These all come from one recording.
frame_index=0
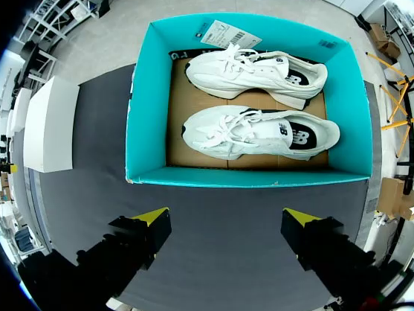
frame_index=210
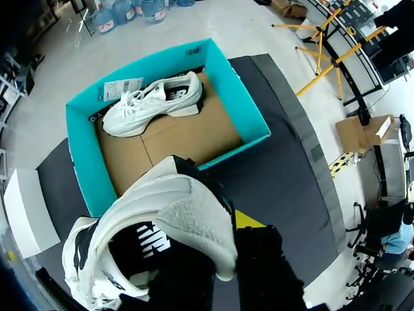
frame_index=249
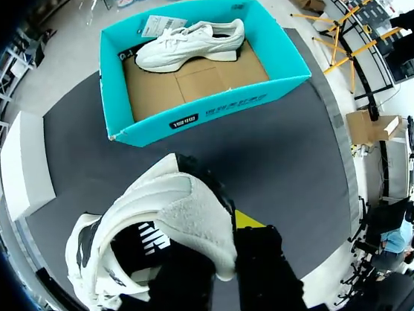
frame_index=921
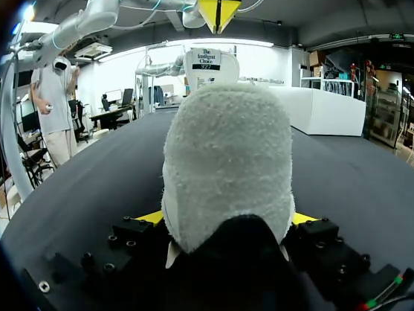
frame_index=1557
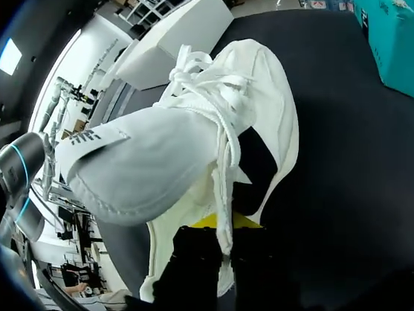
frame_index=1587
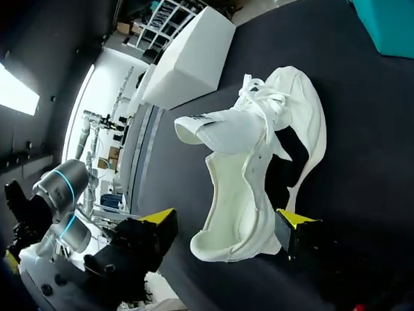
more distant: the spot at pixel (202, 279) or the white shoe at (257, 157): The spot at pixel (202, 279).
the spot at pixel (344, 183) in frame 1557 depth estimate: 0.129 metres.
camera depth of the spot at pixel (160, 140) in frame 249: 0.370 metres.
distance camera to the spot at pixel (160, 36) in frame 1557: 0.267 metres.
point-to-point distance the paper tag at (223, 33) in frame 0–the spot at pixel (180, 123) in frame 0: 0.216 metres.
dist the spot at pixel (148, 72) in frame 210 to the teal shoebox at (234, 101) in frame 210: 0.234 metres.
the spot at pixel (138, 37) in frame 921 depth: 3.607 metres.
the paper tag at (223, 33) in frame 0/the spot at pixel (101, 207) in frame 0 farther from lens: The spot at pixel (101, 207) in frame 0.
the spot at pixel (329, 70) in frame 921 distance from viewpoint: 2.378 metres.
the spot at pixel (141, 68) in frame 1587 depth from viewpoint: 3.801 metres.
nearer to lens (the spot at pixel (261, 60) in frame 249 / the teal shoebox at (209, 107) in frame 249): The teal shoebox at (209, 107) in frame 249.
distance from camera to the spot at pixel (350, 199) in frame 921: 0.132 metres.
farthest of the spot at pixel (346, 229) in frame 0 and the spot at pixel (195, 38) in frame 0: The spot at pixel (346, 229) in frame 0.
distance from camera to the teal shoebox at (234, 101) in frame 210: 0.361 metres.
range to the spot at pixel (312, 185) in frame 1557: 0.154 metres.
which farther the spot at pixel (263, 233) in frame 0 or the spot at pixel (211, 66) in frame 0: The spot at pixel (263, 233) in frame 0.
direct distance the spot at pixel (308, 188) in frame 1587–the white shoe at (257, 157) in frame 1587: 0.106 metres.
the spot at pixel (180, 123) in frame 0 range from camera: 0.345 metres.
